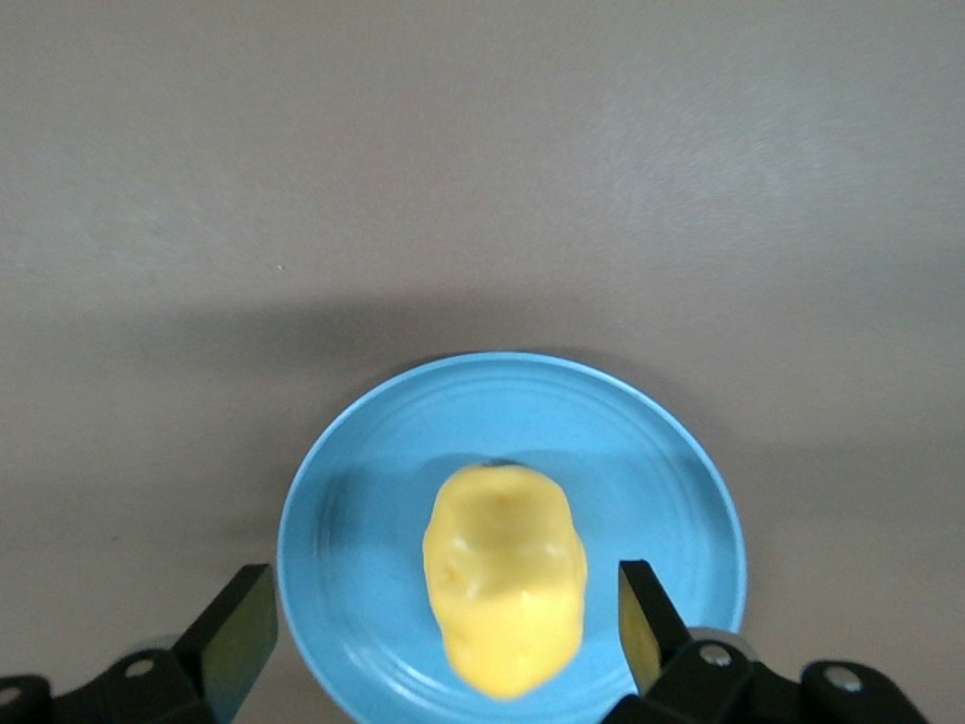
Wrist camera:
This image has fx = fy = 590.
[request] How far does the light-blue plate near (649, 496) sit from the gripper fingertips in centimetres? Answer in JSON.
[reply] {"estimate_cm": 10.9}
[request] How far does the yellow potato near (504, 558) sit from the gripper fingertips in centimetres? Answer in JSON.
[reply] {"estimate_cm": 4.1}
